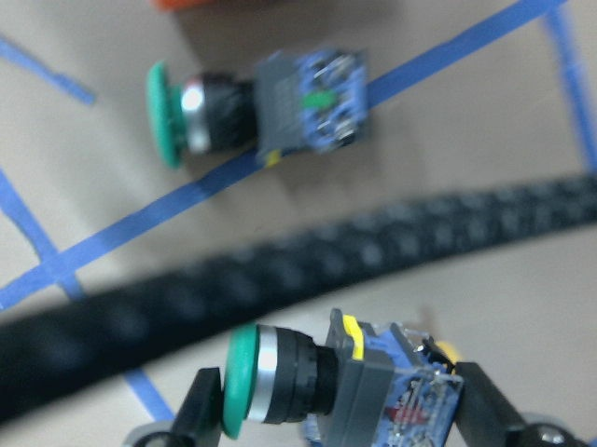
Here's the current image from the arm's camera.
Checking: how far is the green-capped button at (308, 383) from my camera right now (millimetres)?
130 millimetres

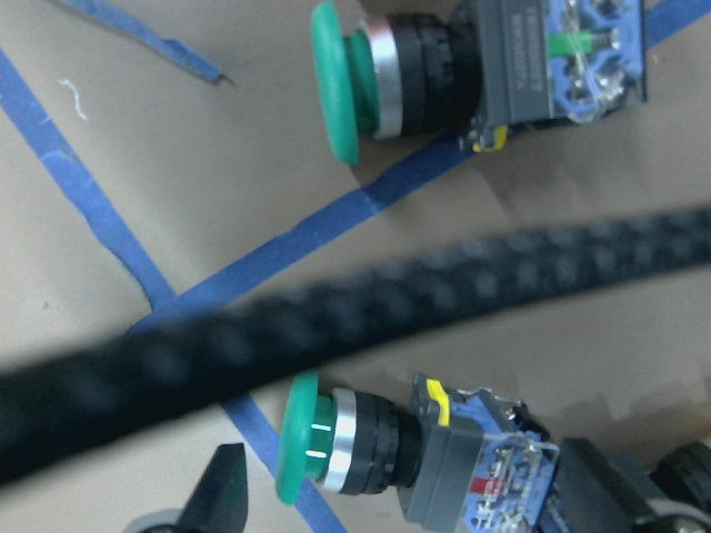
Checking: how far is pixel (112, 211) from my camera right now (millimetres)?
153 millimetres

